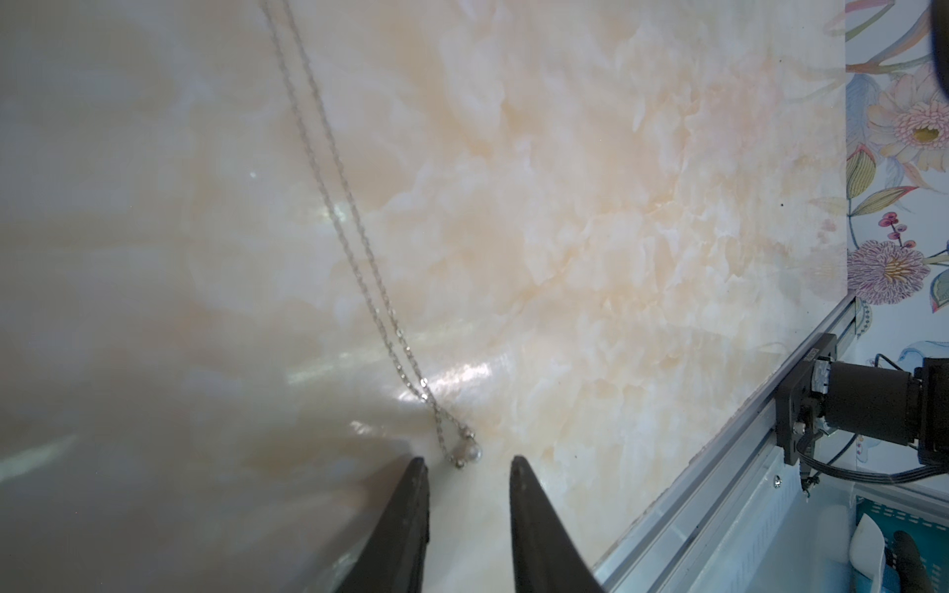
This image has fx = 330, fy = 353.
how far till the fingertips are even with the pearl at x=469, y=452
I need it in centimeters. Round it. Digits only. 1
